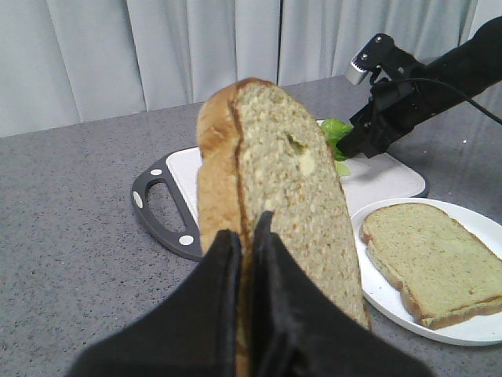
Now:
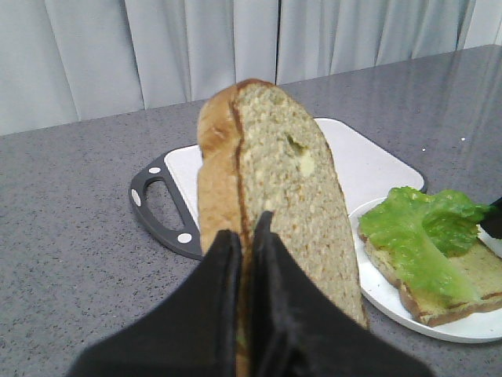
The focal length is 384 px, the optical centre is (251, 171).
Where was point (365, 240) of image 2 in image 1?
[366, 242]
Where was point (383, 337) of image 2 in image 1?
[385, 340]
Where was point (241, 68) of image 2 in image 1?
[243, 69]
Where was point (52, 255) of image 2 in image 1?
[54, 257]
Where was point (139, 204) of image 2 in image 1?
[141, 206]
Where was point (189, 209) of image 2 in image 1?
[191, 211]
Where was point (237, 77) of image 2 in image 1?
[238, 78]
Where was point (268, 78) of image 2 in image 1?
[269, 78]
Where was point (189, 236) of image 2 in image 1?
[190, 238]
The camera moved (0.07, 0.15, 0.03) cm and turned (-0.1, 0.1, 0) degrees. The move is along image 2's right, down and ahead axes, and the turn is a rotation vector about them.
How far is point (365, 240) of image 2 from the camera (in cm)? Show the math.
In image 1: (366, 242)
Lens distortion: small
Without the rotation = (366, 242) rotated by (0.1, -0.1, 0) degrees = (365, 241)
Parallax in y = 241 - 240 = 1 px, too small to triangulate
Depth ≈ 39.6 cm
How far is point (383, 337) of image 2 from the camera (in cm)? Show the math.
In image 1: (385, 340)
Lens distortion: small
Without the rotation = (385, 340) rotated by (0.1, -0.1, 0) degrees = (384, 339)
Parallax in y = 339 - 337 = 2 px, too small to triangulate
Depth ≈ 32.0 cm
